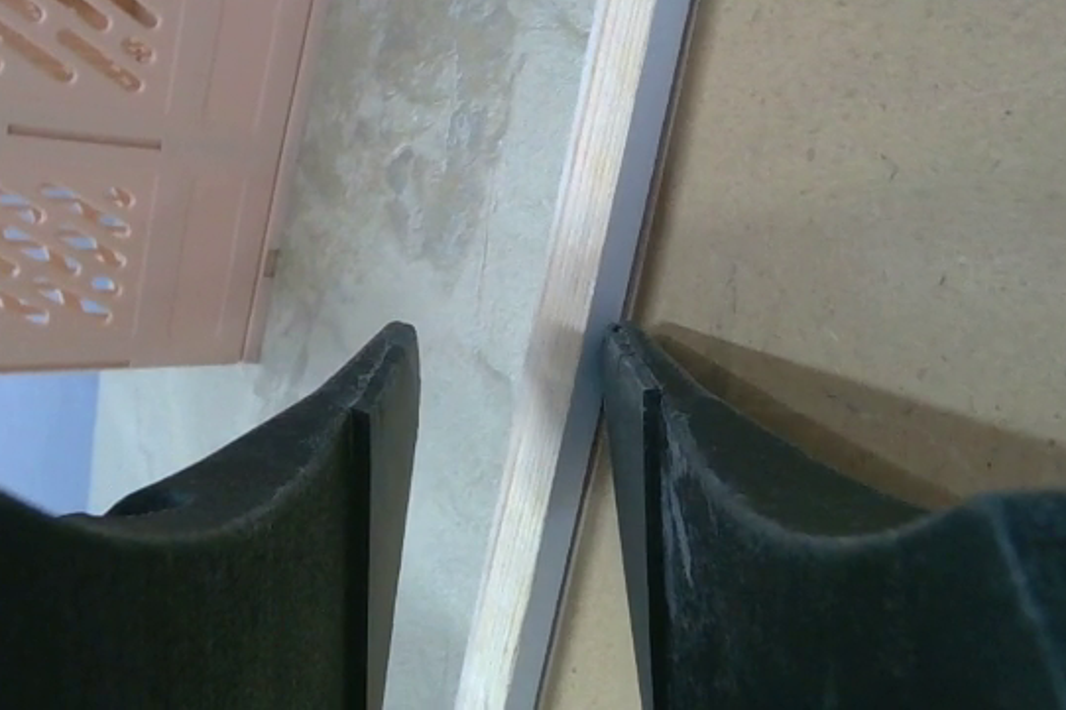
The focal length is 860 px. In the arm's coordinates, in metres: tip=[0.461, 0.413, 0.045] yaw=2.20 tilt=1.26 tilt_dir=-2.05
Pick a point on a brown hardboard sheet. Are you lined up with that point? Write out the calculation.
Brown hardboard sheet: pixel (994, 236)
Where the gripper would land if lowered vertically: (567, 340)
Offset right in the image ≈ 0.071 m
Offset up in the image ≈ 0.013 m
Image right, in the arm's axes = (cos(yaw), sin(yaw)) = (cos(2.20), sin(2.20)) = (-0.589, 0.808)
Image up, in the arm's axes = (-sin(yaw), cos(yaw)) = (-0.808, -0.589)
Move = offset right × image right + offset up × image up = 0.071 × (-0.589, 0.808) + 0.013 × (-0.808, -0.589) = (-0.052, 0.050) m
Goal = tip + move = (0.461, 0.413) + (-0.052, 0.050) = (0.409, 0.463) m
Length of the move = √((-0.052)² + 0.050²) = 0.072 m
Lined up (within 0.02 m)? 0.072 ≥ 0.02, so no
